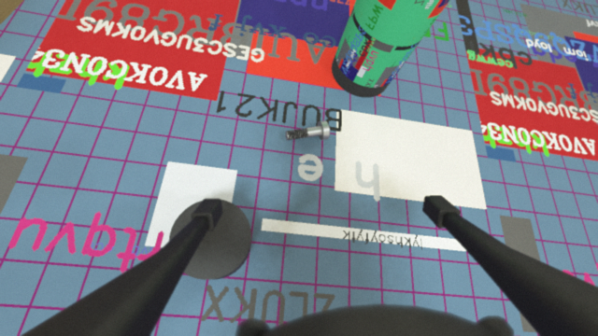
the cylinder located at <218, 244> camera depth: 6.1 inches
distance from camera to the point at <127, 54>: 8.9 inches
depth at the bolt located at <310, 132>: 8.5 inches
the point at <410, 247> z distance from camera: 8.1 inches
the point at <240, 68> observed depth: 9.5 inches
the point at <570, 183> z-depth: 10.0 inches
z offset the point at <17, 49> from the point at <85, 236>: 1.5 inches
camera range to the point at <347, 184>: 8.5 inches
